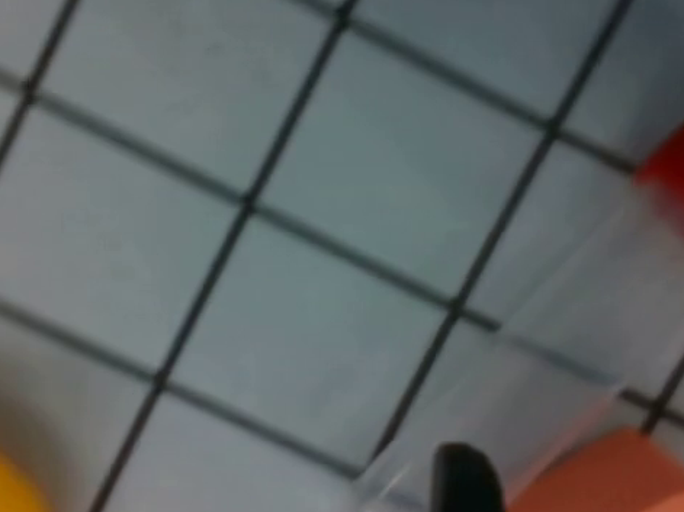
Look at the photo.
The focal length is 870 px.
[request] How far would I have to move to get from the spot at (407, 406) to the loose red-capped test tube at (552, 328) in a straight line (cm)? Reply in plain English.
[reply] Straight-line distance, the spot at (407, 406) to the loose red-capped test tube at (552, 328): 3.5 cm.
[request] Can you estimate how far the spot at (413, 488) is from the spot at (596, 327) (cm)? Answer in a sentence.
[reply] The distance from the spot at (596, 327) to the spot at (413, 488) is 5.2 cm.
[request] How far off is the loose red-capped test tube at (552, 328) from whoever took this picture (cm)? Answer in a sentence.
[reply] In this image, the depth of the loose red-capped test tube at (552, 328) is roughly 18.9 cm.
